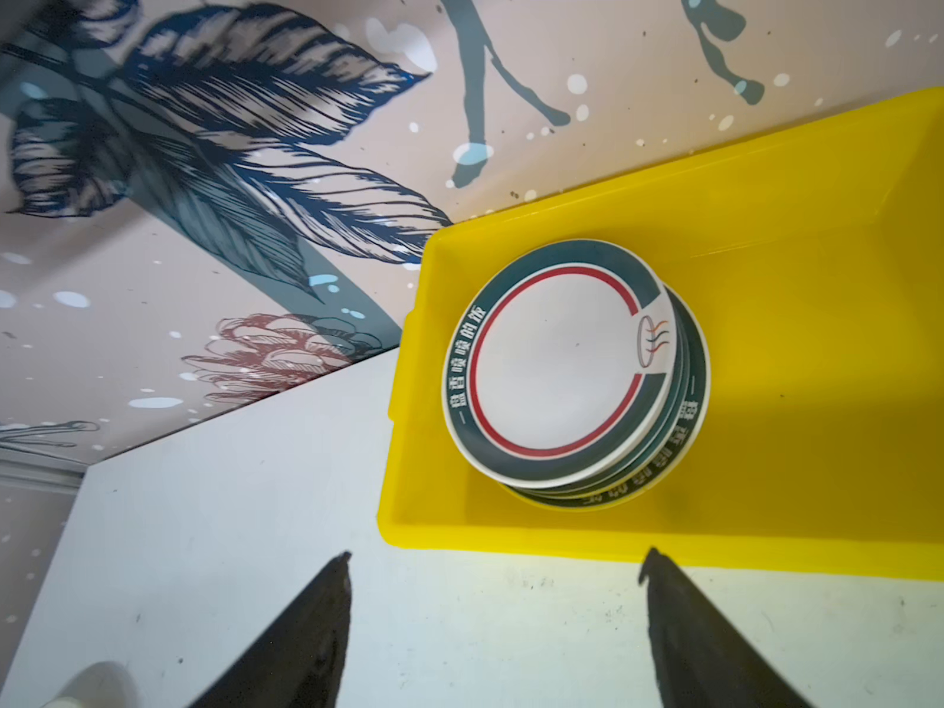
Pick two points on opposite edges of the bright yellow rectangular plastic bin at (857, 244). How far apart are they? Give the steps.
Physical size ~ 24.6 cm
Edges: (722, 565), (749, 140)
Size in pixels = sqrt((749 - 722)**2 + (565 - 140)**2) = 426 px
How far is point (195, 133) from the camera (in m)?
0.276
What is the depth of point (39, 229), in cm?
32.1
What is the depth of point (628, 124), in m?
0.303
